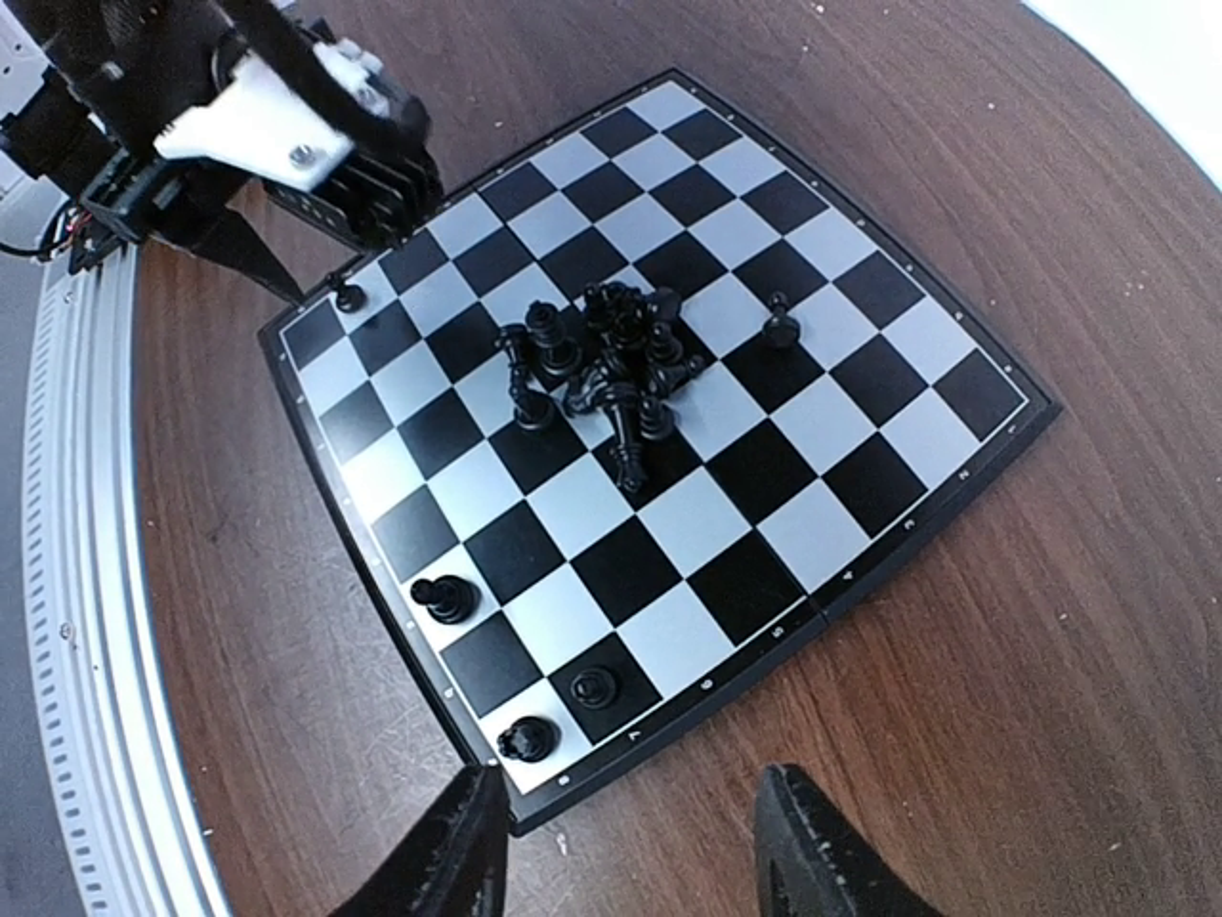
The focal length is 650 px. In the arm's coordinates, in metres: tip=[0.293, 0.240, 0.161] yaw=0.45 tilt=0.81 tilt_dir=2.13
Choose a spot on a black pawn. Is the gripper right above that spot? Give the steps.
Black pawn: at (531, 736)
Going straight down, the gripper lands at: (676, 746)
Offset right in the picture ≈ -0.051 m
Offset up in the picture ≈ 0.005 m
Picture right, in the arm's axes = (cos(yaw), sin(yaw)) = (cos(0.45), sin(0.45)) = (0.900, 0.435)
Picture up, in the arm's axes = (-sin(yaw), cos(yaw)) = (-0.435, 0.900)
Move = offset right * picture right + offset up * picture up = -0.051 * (0.900, 0.435) + 0.005 * (-0.435, 0.900) = (-0.048, -0.018) m
New position = tip + move = (0.293, 0.240) + (-0.048, -0.018) = (0.245, 0.222) m
Distance to move = sqrt((-0.048)^2 + (-0.018)^2) = 0.051 m
Lined up (within 0.02 m)? 0.051 >= 0.02, so no
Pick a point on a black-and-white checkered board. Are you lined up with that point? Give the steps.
Black-and-white checkered board: at (821, 457)
Going straight down, the gripper lands at: (676, 746)
Offset right in the picture ≈ 0.062 m
Offset up in the picture ≈ 0.105 m
Picture right, in the arm's axes = (cos(yaw), sin(yaw)) = (cos(0.45), sin(0.45)) = (0.900, 0.435)
Picture up, in the arm's axes = (-sin(yaw), cos(yaw)) = (-0.435, 0.900)
Move = offset right * picture right + offset up * picture up = 0.062 * (0.900, 0.435) + 0.105 * (-0.435, 0.900) = (0.010, 0.121) m
New position = tip + move = (0.293, 0.240) + (0.010, 0.121) = (0.303, 0.361) m
Distance to move = sqrt(0.010^2 + 0.121^2) = 0.121 m
Lined up (within 0.02 m)? 0.121 >= 0.02, so no
